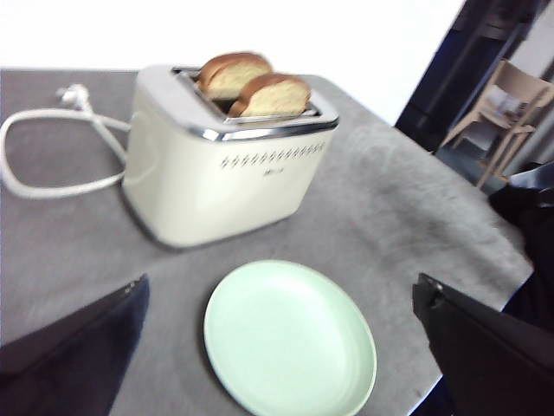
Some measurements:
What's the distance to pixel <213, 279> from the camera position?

0.484 meters

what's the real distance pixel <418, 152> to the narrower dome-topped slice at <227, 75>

0.691 meters

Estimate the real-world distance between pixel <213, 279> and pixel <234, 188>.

0.118 meters

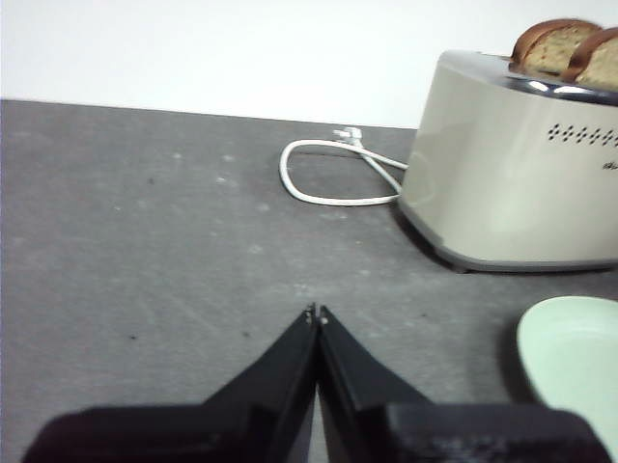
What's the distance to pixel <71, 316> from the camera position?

0.297 meters

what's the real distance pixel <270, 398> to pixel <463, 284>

0.357 meters

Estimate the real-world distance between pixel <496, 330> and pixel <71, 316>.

0.317 meters

